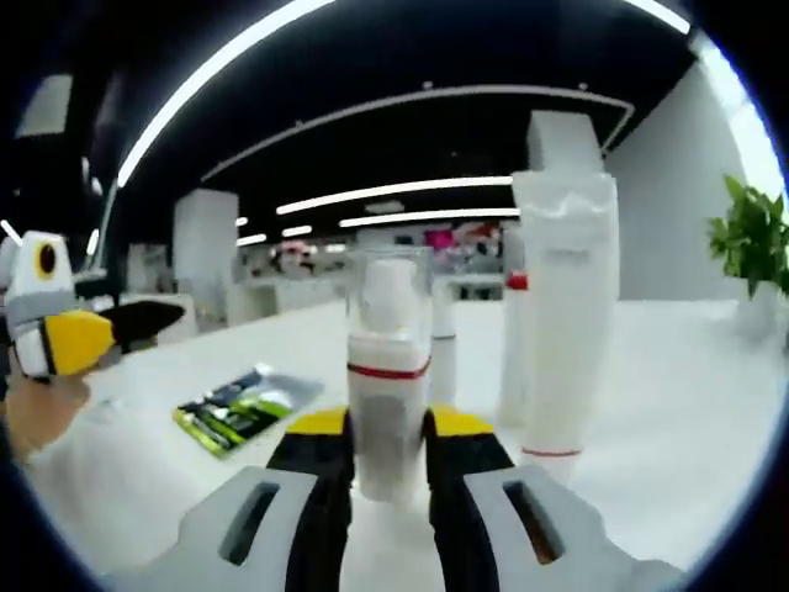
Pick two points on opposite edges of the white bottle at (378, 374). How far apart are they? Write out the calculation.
Actual size: about 2.8 cm
Opposite edges: (347, 374), (427, 376)
Size in the image = sqrt((427 - 347)^2 + (376 - 374)^2) = 80 px
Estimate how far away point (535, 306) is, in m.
0.116
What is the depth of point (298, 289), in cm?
290.1
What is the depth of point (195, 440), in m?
0.158
